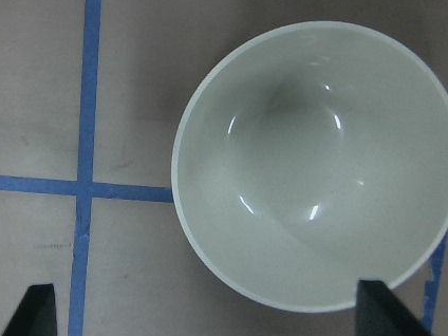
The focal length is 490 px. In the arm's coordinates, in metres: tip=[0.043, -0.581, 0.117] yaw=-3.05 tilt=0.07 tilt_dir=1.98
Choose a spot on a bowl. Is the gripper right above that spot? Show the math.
Bowl: pixel (319, 166)
Spot straight below the gripper: (181, 180)
Error right in the picture: about 0.079 m
Error up in the picture: about 0.009 m
Picture right, in the arm's axes = (cos(yaw), sin(yaw)) = (cos(-3.05), sin(-3.05)) = (-0.996, -0.091)
Picture up, in the arm's axes = (-sin(yaw), cos(yaw)) = (0.091, -0.996)
Move = error right * picture right + error up * picture up = 0.079 * (-0.996, -0.091) + 0.009 * (0.091, -0.996) = (-0.078, -0.016) m
Goal = tip + move = (0.043, -0.581) + (-0.078, -0.016) = (-0.035, -0.597) m
Length of the move = sqrt((-0.078)^2 + (-0.016)^2) = 0.080 m
Lined up (within 0.02 m)? 0.080 >= 0.02, so no
